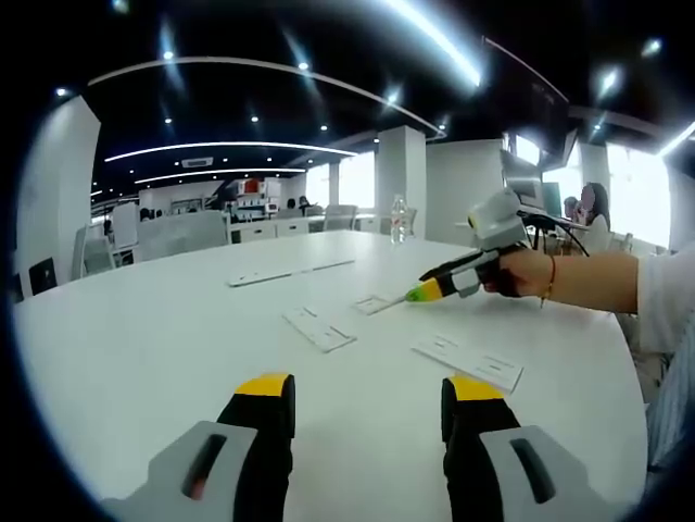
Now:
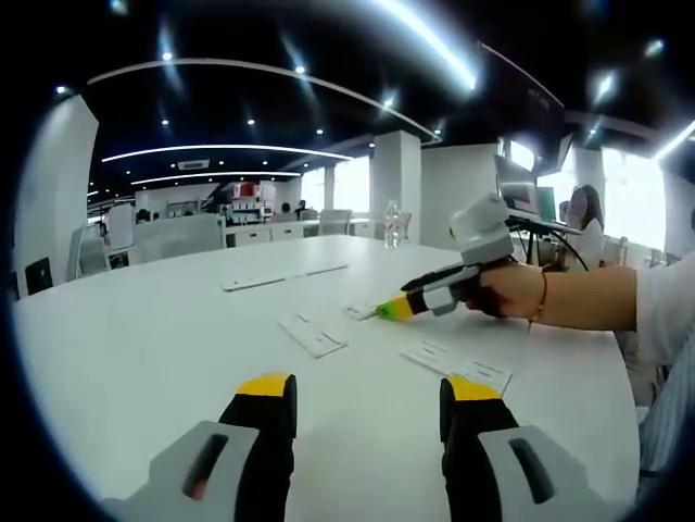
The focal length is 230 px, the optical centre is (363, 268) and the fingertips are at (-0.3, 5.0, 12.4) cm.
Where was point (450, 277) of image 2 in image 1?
[471, 262]
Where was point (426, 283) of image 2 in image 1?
[447, 270]
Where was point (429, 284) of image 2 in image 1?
[451, 270]
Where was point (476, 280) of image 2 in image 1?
[496, 262]
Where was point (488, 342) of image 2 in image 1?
[498, 333]
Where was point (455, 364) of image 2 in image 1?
[465, 358]
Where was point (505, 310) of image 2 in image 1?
[520, 290]
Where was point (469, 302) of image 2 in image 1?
[489, 285]
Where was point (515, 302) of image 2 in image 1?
[528, 283]
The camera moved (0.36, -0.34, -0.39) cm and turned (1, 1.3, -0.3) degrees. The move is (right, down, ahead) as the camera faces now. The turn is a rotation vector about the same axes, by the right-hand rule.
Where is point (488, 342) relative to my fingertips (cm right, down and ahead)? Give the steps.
In image 1: (498, 333)
Lens distortion: too large to triangulate
Estimated depth ≈ 22.7 cm
Right of the camera ≈ 14.3 cm
Down from the camera ≈ 8.5 cm
Offset = (right, down, depth) − fingertips = (14.3, 8.5, 22.7) − (-0.3, 5.0, 12.4) = (14.6, 3.5, 10.3) cm
Between the fingers? no
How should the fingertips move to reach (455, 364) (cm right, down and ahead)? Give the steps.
In image 1: (465, 358)
Lens distortion: too large to triangulate
Estimated depth ≈ 19.4 cm
Right of the camera ≈ 8.8 cm
Down from the camera ≈ 9.2 cm
Offset = (right, down, depth) − fingertips = (8.8, 9.2, 19.4) − (-0.3, 5.0, 12.4) = (9.1, 4.2, 7.0) cm
Between the fingers? no
